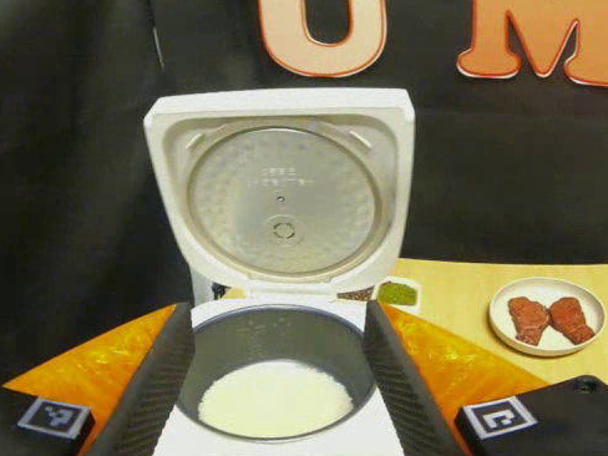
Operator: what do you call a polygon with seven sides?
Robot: a heptagon
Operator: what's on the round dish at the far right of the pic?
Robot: two reddish-brown pieces of meat
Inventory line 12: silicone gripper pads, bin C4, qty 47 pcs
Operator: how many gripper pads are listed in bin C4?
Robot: There are 47 pcs of silicone gripper pads listed in bin C4.
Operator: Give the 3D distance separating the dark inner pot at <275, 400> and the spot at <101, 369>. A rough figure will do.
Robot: 37 cm.
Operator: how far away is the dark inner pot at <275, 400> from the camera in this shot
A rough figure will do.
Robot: 42 cm.
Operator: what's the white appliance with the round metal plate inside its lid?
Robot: a rice cooker
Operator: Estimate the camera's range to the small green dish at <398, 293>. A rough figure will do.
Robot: 68 cm.
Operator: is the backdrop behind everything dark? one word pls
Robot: Yes
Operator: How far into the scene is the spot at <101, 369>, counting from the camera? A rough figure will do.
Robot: 10 cm.
